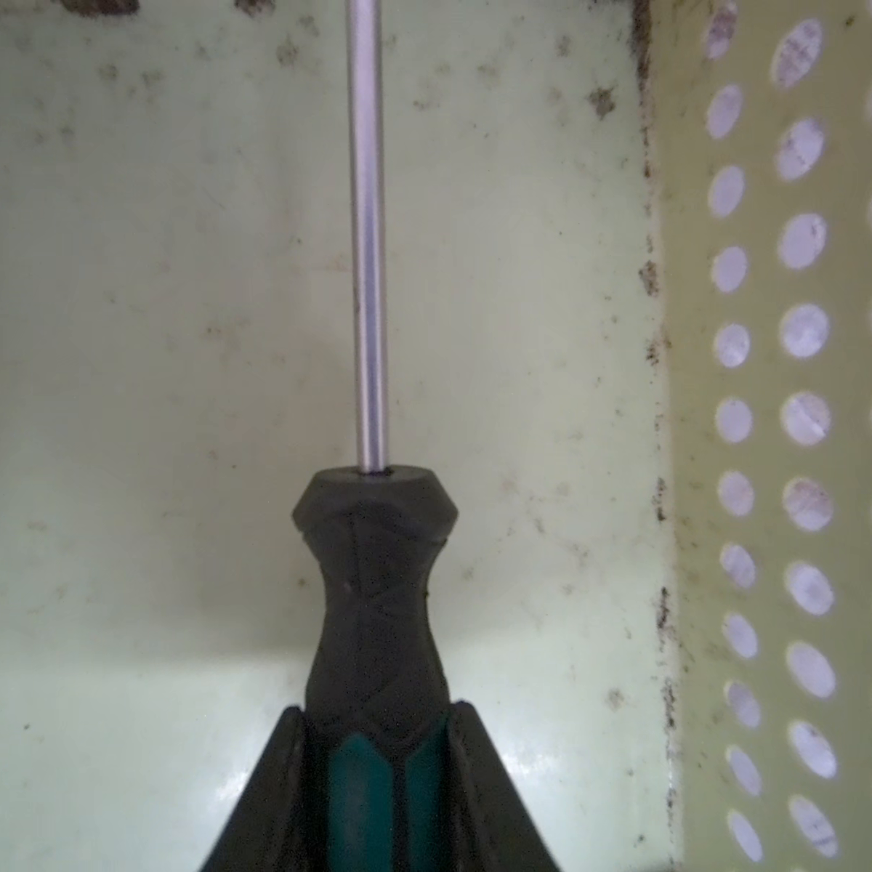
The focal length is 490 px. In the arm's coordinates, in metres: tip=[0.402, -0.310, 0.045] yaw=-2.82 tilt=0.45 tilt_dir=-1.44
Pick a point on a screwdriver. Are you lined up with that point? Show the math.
Screwdriver: pixel (378, 788)
Where the gripper would land: (376, 720)
Offset right in the picture ≈ -0.002 m
Offset up in the picture ≈ 0.007 m, ignoring height (the point only appears below the landing spot because of the viewpoint)
Picture right, in the arm's axes = (cos(yaw), sin(yaw)) = (cos(-2.82), sin(-2.82)) = (-0.949, -0.316)
Picture up, in the arm's axes = (-sin(yaw), cos(yaw)) = (0.316, -0.949)
Move = offset right × picture right + offset up × picture up = -0.002 × (-0.949, -0.316) + 0.007 × (0.316, -0.949) = (0.004, -0.006) m
Goal = tip + move = (0.402, -0.310) + (0.004, -0.006) = (0.406, -0.316) m
Length of the move = √(0.004² + (-0.006)²) = 0.007 m
Lined up (within 0.02 m)? 0.007 < 0.02, so yes
